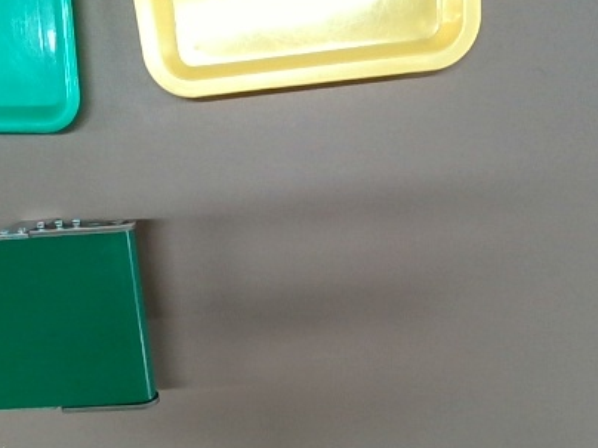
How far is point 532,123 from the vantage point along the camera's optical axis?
1.650ft

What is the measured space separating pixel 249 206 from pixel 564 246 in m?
0.29

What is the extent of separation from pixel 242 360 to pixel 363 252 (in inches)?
6.09

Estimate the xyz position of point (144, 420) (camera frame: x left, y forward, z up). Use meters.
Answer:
(0.154, 0.552, -0.196)

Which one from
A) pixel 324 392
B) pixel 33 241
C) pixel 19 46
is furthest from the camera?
pixel 324 392

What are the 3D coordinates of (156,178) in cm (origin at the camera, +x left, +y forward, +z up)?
(12.6, 50.4, 4.0)

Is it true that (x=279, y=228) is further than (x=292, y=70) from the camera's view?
Yes

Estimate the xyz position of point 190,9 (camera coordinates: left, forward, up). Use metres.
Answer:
(0.089, 0.476, 0.175)

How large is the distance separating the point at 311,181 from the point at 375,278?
0.352 feet

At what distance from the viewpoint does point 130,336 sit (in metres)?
0.46

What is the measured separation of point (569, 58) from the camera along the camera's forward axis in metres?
0.49

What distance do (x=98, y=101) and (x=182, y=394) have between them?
0.28 m

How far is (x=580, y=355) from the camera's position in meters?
0.55

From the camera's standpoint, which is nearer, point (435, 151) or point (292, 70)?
point (292, 70)

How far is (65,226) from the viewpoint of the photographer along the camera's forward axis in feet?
1.49

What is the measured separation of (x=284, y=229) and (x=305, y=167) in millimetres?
58

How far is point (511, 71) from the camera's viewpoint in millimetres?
494

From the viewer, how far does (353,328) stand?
0.54m

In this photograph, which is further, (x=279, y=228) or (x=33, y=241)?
(x=279, y=228)

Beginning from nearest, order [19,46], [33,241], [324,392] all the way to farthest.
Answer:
[33,241], [19,46], [324,392]

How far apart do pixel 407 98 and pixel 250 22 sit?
5.70 inches

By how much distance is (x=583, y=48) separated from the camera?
492 millimetres

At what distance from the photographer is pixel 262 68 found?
473 millimetres
